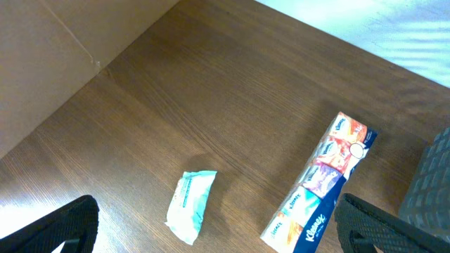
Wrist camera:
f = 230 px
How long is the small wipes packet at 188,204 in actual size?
Approximately 11.2 centimeters.

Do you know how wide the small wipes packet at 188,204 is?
Approximately 5.9 centimeters.

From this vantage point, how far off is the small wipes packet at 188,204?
Approximately 38.7 centimeters.

